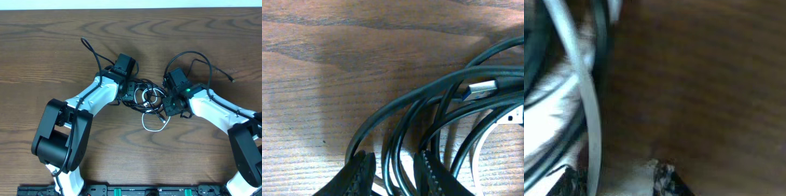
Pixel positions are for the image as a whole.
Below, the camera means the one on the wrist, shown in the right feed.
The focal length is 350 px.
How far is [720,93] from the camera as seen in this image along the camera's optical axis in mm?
93

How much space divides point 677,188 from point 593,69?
1.41 inches

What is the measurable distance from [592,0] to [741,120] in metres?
0.05

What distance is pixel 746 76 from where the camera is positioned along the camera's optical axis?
9.2 centimetres

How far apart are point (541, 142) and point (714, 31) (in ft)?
0.18

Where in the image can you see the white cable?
(590, 104)

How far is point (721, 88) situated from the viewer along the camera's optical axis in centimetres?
9.2

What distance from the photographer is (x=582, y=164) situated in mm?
99

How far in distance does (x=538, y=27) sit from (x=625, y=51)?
0.077ft

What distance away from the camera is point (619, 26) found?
0.284 ft

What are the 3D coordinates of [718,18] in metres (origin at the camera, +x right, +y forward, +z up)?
(0.015, 0.087, 0.020)

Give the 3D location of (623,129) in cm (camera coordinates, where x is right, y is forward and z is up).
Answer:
(-0.9, 9.4, -0.8)

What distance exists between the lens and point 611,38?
87 millimetres

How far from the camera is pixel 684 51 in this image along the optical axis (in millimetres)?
89

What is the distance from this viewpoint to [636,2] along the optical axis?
0.09 m
